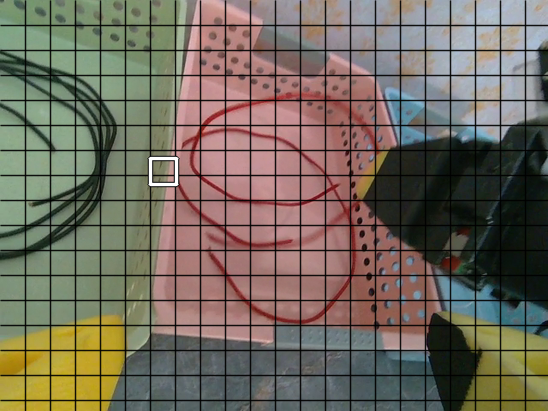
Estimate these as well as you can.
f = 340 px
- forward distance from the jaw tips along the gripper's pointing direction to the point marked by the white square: 126 millimeters
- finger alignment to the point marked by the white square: 69 millimeters left / 1 millimeter up
